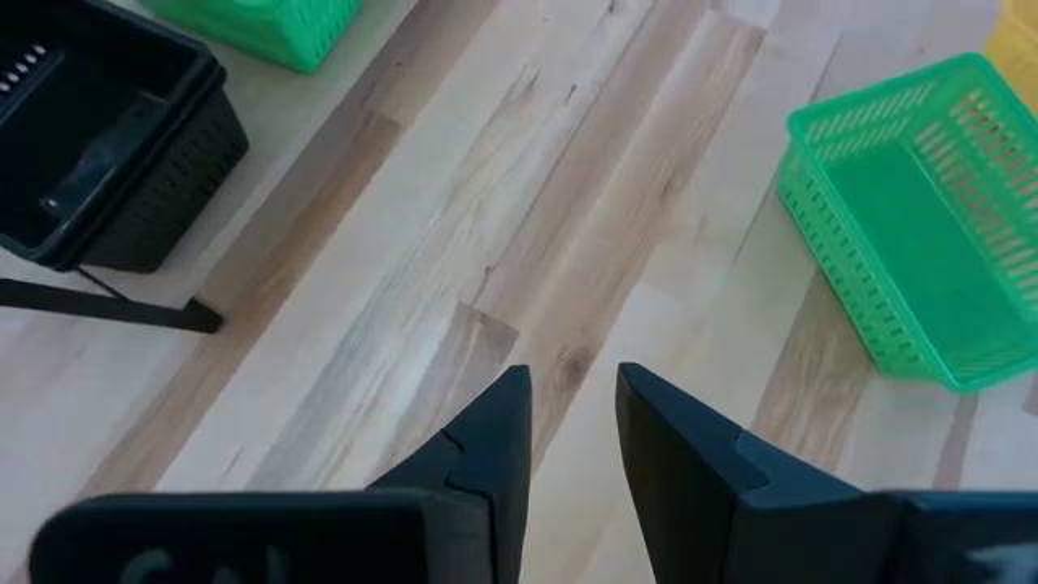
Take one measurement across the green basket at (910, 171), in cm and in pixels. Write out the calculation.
Actual span ≈ 15.6 cm
Edge pixels: (883, 83), (984, 386)
Apparent span = sqrt((984 - 883)^2 + (386 - 83)^2) = 319 px
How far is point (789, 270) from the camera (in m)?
0.30
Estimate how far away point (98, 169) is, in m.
0.29
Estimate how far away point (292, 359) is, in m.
0.30
